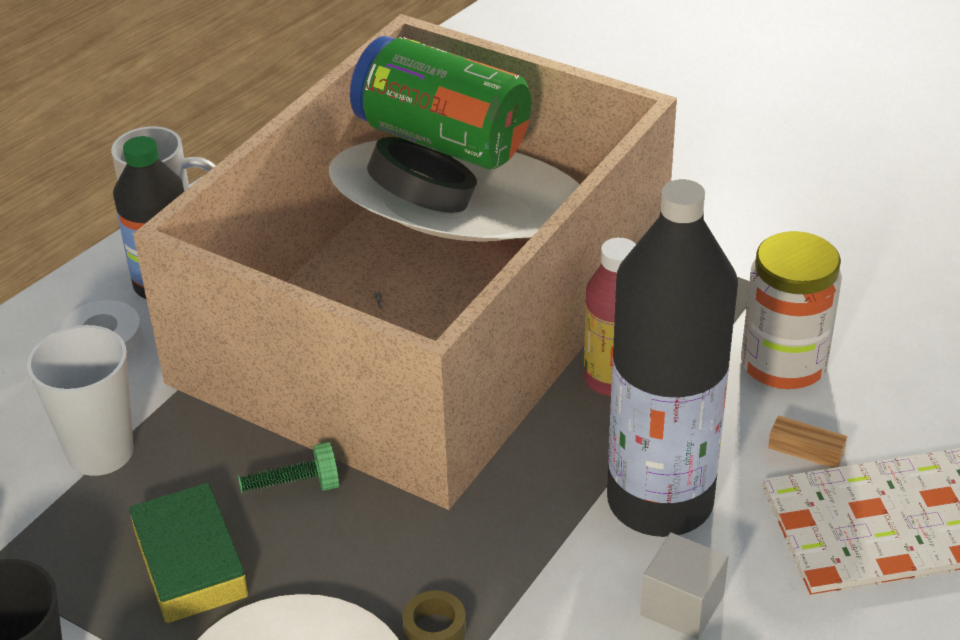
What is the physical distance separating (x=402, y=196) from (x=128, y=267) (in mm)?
311

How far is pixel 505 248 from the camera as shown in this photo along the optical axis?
1.573m

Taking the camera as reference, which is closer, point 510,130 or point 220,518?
point 220,518

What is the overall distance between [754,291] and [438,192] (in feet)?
0.951

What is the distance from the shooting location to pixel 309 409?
1345 millimetres

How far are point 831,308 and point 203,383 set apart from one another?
543 millimetres

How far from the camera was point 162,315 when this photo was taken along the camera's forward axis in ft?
4.527

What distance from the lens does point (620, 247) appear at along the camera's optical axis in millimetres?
1345

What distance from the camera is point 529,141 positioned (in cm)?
157.5

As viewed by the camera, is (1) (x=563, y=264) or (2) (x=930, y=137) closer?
(1) (x=563, y=264)

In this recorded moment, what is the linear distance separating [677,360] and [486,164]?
357 mm

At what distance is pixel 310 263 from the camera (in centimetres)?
156.2

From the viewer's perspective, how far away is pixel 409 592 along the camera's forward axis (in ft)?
4.131

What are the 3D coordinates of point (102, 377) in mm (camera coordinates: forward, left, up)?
(1365, 319, -49)

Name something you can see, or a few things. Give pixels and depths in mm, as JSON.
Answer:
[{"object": "jar", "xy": [441, 100], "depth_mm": 1437}, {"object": "block", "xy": [683, 585], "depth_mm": 1199}]

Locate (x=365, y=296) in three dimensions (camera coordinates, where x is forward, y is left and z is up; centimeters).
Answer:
(152.3, 10.8, 2.2)

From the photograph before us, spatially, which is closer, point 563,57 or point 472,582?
point 472,582

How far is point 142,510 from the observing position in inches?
50.65
